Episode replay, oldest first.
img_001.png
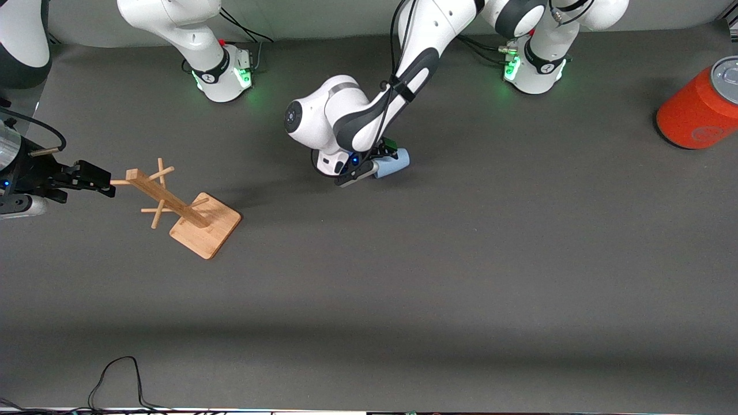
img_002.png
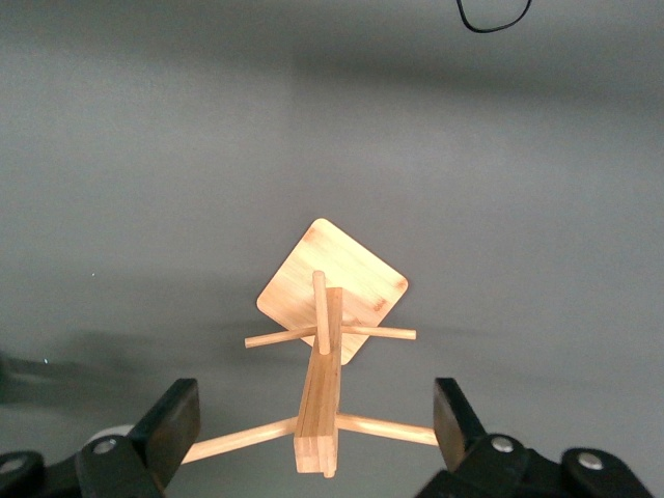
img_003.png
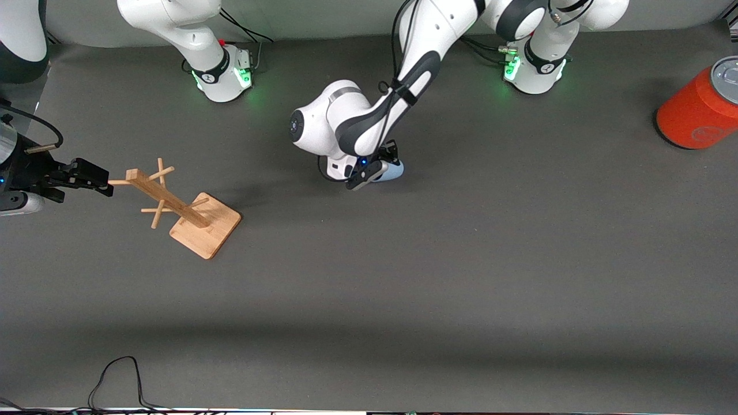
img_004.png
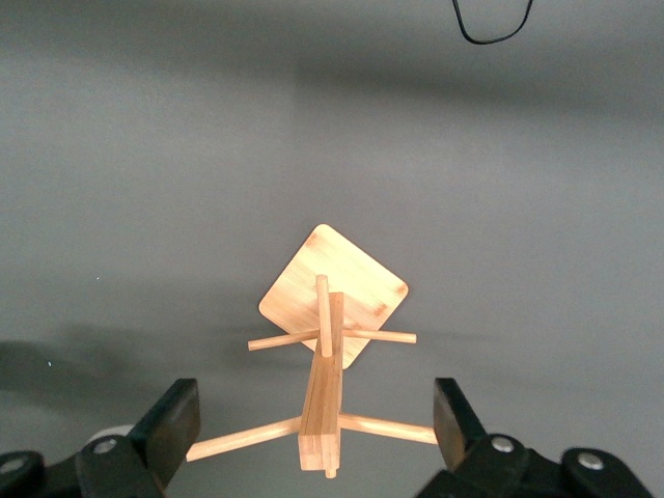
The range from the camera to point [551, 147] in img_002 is 54.6 cm.
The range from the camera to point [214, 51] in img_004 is 54.5 cm.
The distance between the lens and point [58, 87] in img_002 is 54.4 cm.
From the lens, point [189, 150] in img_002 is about 55.5 cm away.
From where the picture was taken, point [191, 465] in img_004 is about 64.3 cm away.
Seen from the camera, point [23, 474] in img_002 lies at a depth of 9.4 cm.
